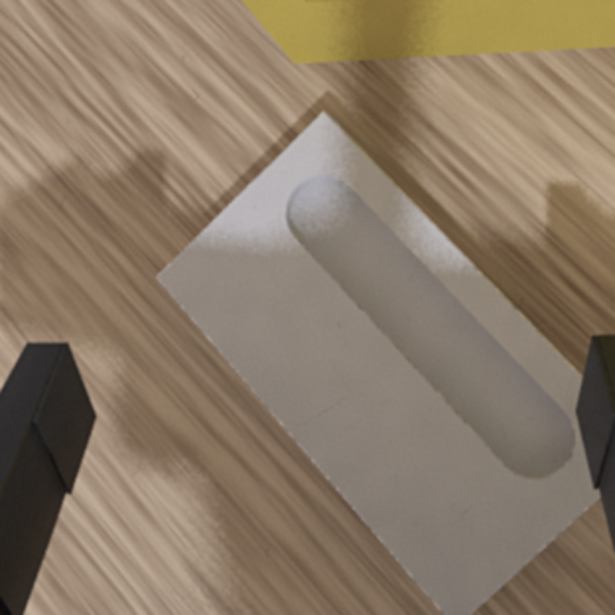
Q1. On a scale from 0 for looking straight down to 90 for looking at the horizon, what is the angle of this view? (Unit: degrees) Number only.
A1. 17

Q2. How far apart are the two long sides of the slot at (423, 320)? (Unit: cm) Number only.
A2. 1.7

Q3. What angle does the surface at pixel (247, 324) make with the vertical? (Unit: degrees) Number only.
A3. 90

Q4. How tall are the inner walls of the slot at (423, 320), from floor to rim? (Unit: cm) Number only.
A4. 0.4

